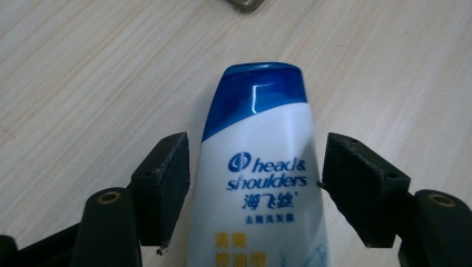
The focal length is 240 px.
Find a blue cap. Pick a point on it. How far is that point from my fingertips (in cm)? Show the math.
Where the fingertips would meet: at (256, 149), depth ≈ 11.4 cm
Blue cap: at (259, 86), depth ≈ 10.9 cm
Ahead = object depth - fingertip depth = 10.9 - 11.4 = -0.5 cm
Right of the fingertips ≈ 0.1 cm
Down from the fingertips ≈ -2.9 cm
Total distance = sqrt(ahead^2 + right^2 + down^2) = sqrt((-0.5)^2 + 0.1^2 + (-2.9)^2) = 2.9 cm
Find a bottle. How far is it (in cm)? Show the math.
Position in the image: (257, 228)
Edges: (198, 164), (316, 164)
Size in the image = 316 - 198 = 118 px
True size ≈ 4.5 cm
Distance = focal length * true size / size in the image = 240 * 4.5 / 118 = 9.2 cm
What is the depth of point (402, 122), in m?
0.147
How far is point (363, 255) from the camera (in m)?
0.128
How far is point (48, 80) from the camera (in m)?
0.139
